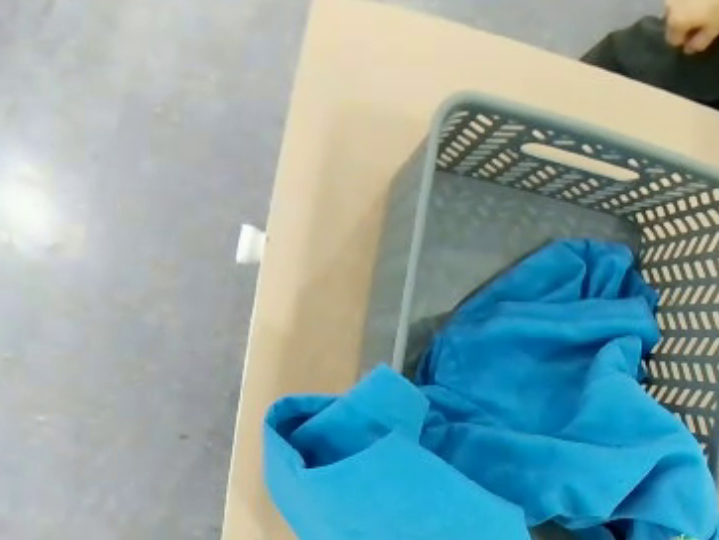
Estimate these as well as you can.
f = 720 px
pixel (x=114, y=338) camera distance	1274 millimetres
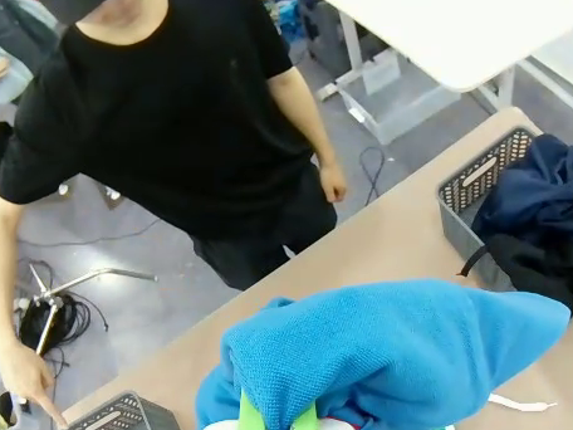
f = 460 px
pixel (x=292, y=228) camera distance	1023 millimetres
